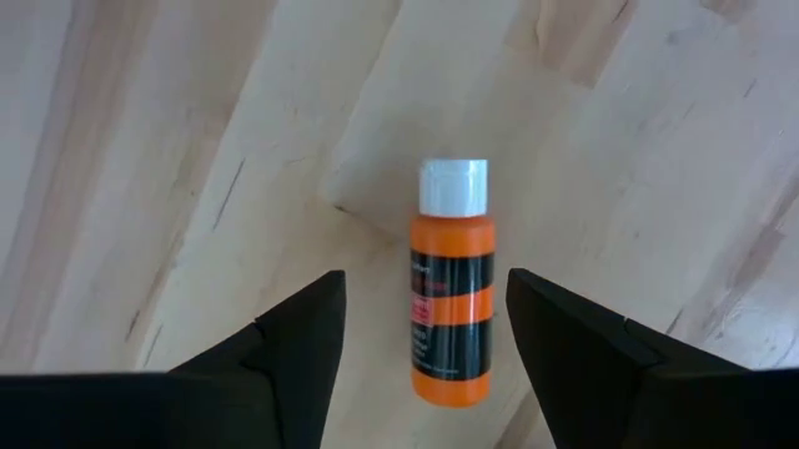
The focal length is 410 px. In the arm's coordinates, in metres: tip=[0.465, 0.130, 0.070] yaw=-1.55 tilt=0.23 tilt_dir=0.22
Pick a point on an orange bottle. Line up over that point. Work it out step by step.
Orange bottle: pixel (453, 243)
Going straight down, the gripper lands at: (431, 254)
Error right in the image ≈ 0.008 m
Error up in the image ≈ 0.004 m
Image right, in the arm's axes = (cos(yaw), sin(yaw)) = (cos(-1.55), sin(-1.55)) = (0.021, -1.000)
Image up, in the arm's axes = (-sin(yaw), cos(yaw)) = (1.000, 0.021)
Move = error right * image right + error up * image up = 0.008 * (0.021, -1.000) + 0.004 * (1.000, 0.021) = (0.004, -0.008) m
Target = tip + move = (0.465, 0.130) + (0.004, -0.008) = (0.469, 0.122) m
Length of the move = sqrt(0.004^2 + (-0.008)^2) = 0.009 m
Lined up before moving (within 0.02 m)? 0.009 < 0.02, so yes
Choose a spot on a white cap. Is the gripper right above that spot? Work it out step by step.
White cap: pixel (453, 178)
Going straight down, the gripper lands at: (431, 254)
Error right in the image ≈ 0.008 m
Error up in the image ≈ 0.028 m
Image right, in the arm's axes = (cos(yaw), sin(yaw)) = (cos(-1.55), sin(-1.55)) = (0.021, -1.000)
Image up, in the arm's axes = (-sin(yaw), cos(yaw)) = (1.000, 0.021)
Move = error right * image right + error up * image up = 0.008 * (0.021, -1.000) + 0.028 * (1.000, 0.021) = (0.028, -0.007) m
Target = tip + move = (0.465, 0.130) + (0.028, -0.007) = (0.493, 0.123) m
Length of the move = sqrt(0.028^2 + (-0.007)^2) = 0.029 m
Lined up (within 0.02 m)? 0.029 >= 0.02, so no
